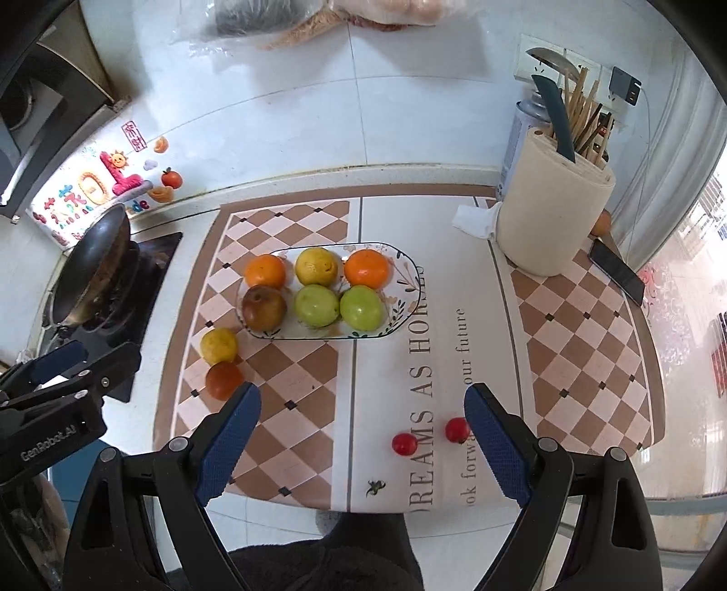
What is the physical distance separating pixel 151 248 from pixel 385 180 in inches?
23.16

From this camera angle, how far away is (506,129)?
0.395 meters

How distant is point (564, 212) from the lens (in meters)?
0.285

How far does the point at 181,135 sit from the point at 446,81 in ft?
1.662

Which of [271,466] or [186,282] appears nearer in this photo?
[271,466]

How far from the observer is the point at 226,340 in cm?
36.3

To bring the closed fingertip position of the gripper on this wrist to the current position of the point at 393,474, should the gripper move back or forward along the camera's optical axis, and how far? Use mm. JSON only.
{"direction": "forward", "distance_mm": 171}

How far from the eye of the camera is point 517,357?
1.147ft

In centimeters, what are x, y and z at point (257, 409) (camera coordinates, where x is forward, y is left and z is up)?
(10.6, 4.4, -4.2)

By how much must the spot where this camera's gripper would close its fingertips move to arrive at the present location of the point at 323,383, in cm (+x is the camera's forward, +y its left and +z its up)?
(23.7, 5.2, -6.4)

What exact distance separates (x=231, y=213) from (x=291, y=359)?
38.5 cm

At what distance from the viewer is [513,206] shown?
0.364 metres

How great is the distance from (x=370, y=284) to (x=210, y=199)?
18.01 inches

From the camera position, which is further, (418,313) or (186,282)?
(186,282)

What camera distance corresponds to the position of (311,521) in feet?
2.895

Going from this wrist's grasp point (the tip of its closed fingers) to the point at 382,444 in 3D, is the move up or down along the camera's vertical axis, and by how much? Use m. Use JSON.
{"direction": "down", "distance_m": 0.133}

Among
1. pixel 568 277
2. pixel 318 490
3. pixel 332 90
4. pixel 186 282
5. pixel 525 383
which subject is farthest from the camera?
pixel 186 282

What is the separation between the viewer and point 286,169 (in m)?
0.515

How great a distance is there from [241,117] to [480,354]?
0.565 m

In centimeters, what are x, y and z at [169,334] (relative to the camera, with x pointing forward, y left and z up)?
(42.9, 35.4, -4.8)

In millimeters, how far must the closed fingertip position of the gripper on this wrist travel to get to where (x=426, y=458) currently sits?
243

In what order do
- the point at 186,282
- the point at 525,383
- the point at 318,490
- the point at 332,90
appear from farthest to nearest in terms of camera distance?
the point at 186,282
the point at 332,90
the point at 525,383
the point at 318,490

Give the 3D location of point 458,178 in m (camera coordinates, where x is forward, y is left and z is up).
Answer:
(0.510, -0.199, 0.267)

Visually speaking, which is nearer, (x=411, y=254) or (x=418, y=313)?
(x=418, y=313)

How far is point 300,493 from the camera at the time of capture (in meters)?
0.298

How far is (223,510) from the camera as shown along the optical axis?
0.910 meters

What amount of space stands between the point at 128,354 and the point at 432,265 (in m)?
0.413
